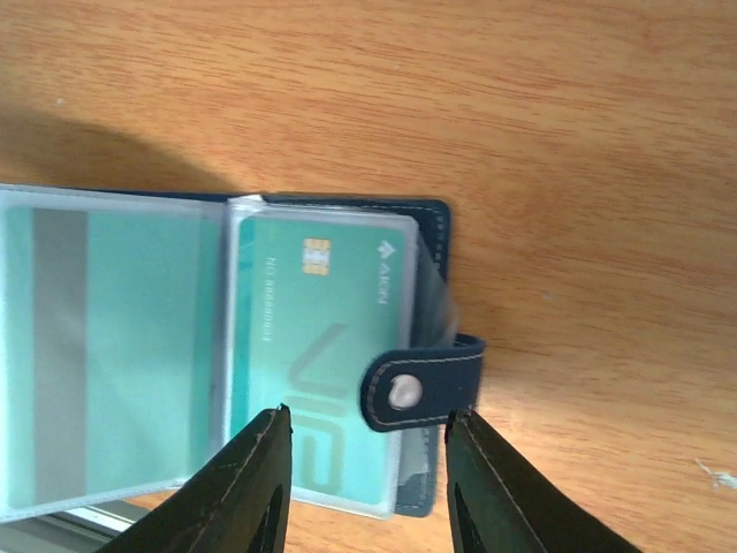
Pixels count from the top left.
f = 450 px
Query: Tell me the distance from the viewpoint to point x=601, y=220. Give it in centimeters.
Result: Approx. 13.3 centimeters.
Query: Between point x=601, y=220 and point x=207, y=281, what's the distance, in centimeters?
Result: Approx. 12.1 centimeters.
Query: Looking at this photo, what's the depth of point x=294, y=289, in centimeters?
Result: Approx. 13.8 centimeters.
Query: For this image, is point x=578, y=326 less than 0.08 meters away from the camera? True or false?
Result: False.
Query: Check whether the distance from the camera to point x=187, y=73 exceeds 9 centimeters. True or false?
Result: True.
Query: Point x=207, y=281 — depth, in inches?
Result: Approx. 5.6 inches.
